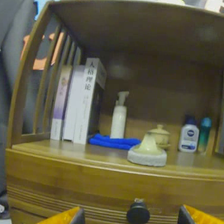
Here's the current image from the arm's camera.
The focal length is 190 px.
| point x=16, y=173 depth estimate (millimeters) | 310 |
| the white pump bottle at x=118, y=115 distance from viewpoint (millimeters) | 654 |
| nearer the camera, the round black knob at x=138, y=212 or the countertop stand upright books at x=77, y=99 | round black knob |
